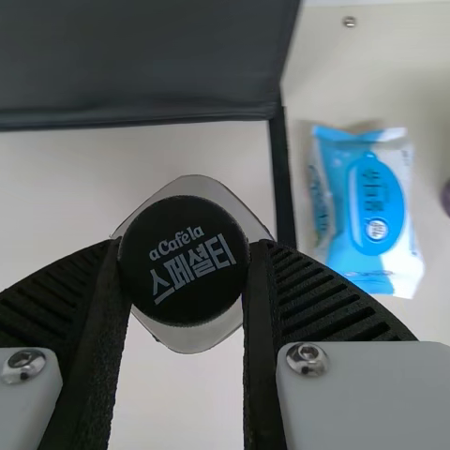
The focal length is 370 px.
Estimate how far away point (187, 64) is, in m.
0.29
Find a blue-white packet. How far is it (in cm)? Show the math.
Position in the image: (361, 171)
Endpoints: (313, 214), (407, 209)
Apparent size = √((407 - 313)² + (214 - 209)²) = 94 px
Physical size ≈ 7.8 cm
Depth = focal length · physical size / apparent size = 370 · 7.8 / 94 = 30.7 cm
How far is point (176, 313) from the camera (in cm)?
10.4
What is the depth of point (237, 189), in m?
0.35
